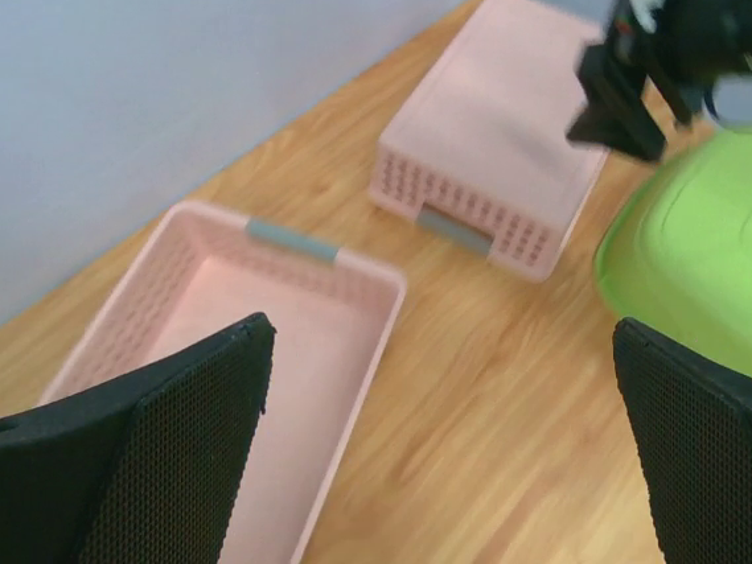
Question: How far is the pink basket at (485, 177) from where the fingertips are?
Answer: approx. 38.1 cm

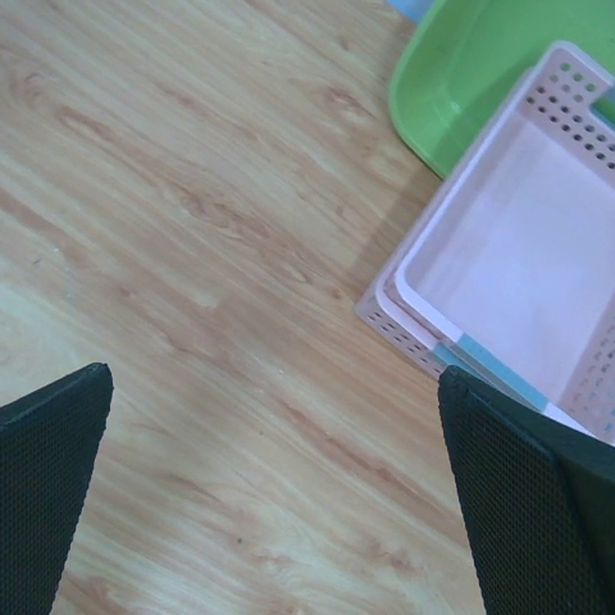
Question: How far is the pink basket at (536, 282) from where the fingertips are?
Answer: approx. 43.3 cm

